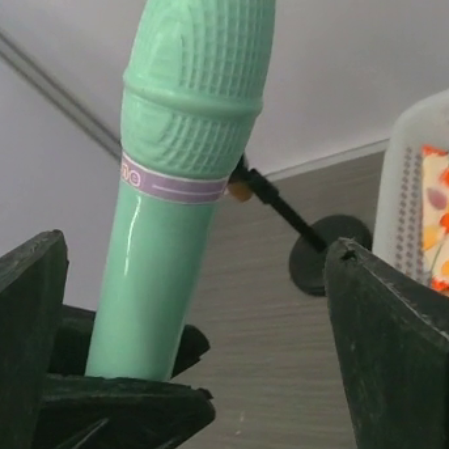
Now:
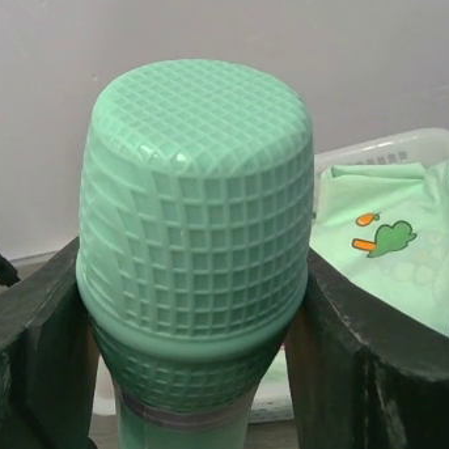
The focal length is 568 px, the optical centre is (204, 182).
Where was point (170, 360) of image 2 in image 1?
moved
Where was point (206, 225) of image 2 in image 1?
moved
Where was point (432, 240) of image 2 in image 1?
out of view
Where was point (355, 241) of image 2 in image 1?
out of view
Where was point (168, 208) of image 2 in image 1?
moved
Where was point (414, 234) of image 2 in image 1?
out of view
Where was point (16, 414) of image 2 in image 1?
on the gripper
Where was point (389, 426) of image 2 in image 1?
on the gripper
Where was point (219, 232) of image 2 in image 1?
moved
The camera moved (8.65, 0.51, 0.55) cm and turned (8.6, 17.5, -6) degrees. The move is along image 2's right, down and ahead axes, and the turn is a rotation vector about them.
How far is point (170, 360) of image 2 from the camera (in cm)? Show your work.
In image 1: it moved, so can't triangulate
Depth: about 9.8 cm
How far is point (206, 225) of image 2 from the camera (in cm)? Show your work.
In image 1: it moved, so can't triangulate
Depth: about 8.3 cm
